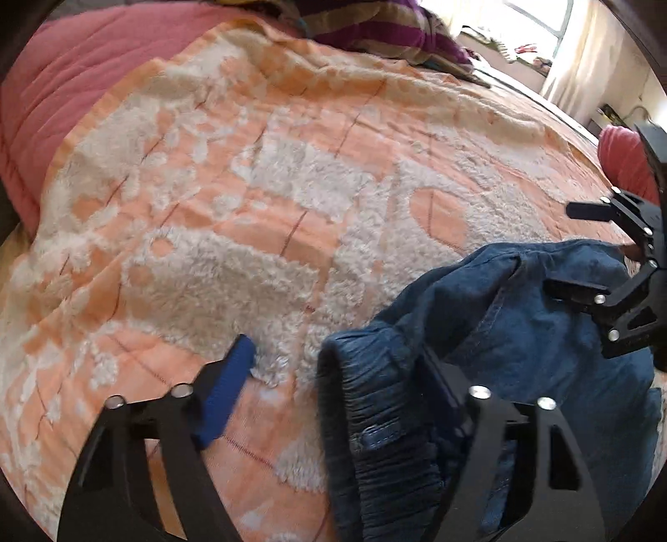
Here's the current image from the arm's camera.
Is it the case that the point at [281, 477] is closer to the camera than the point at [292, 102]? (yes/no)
yes
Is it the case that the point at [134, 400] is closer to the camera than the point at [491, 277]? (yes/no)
yes
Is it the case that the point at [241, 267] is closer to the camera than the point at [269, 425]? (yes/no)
no
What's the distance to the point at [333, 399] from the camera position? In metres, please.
0.098 m
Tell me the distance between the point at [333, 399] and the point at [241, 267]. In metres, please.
0.078 m
